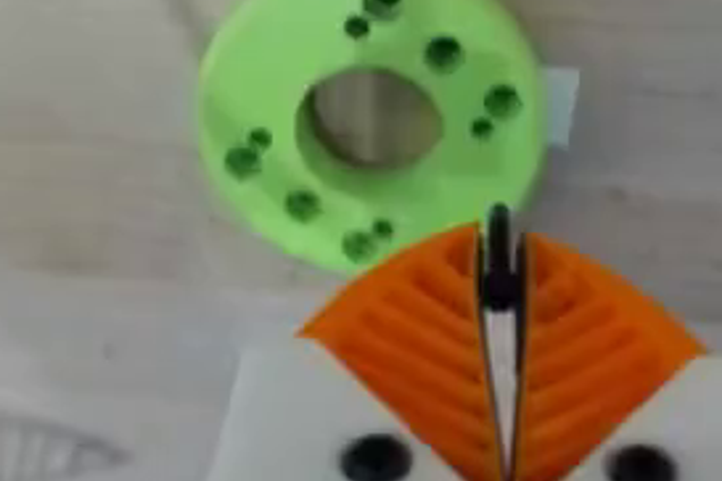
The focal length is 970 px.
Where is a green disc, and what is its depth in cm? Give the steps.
Position in the image: (363, 9)
Endpoints: (204, 163), (525, 35)
Size in the image = √((525 − 204)² + (163 − 35)²) = 346 px
Actual size ≈ 8.9 cm
Distance = focal length × actual size / size in the image = 970 × 8.9 / 346 = 25.0 cm
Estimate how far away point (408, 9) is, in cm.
22.8
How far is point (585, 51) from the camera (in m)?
0.255
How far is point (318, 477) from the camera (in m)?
0.136
